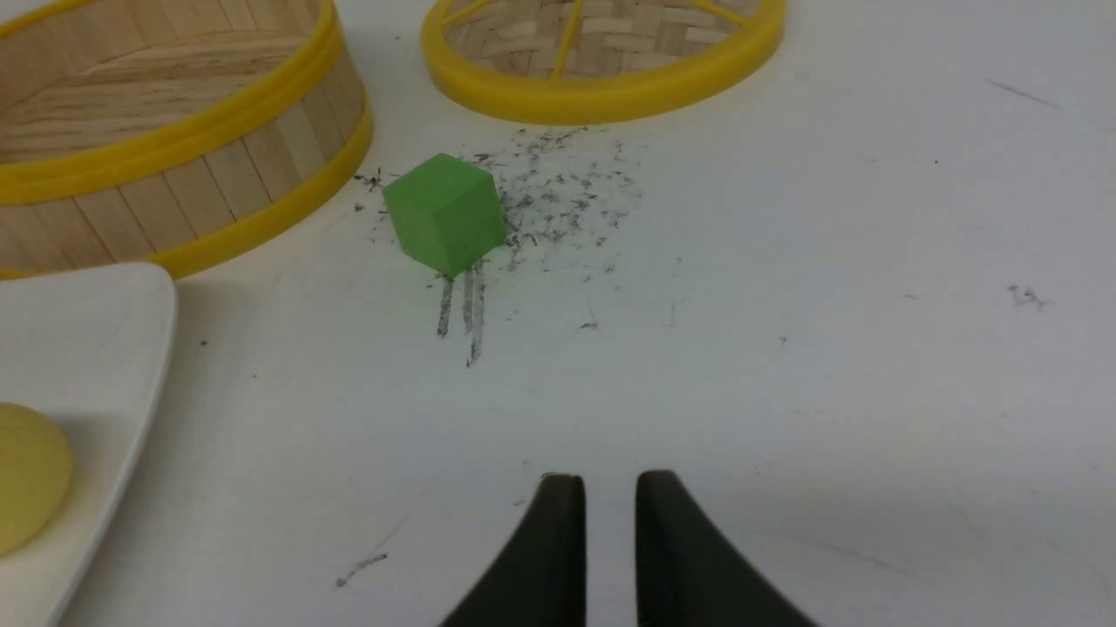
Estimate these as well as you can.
How wide does the green cube seen at column 439, row 198 measure? No need to be exact.
About 5 cm
In this image, which is closer: the green cube seen at column 439, row 198 or the yellow bun seen at column 37, row 460?
The yellow bun
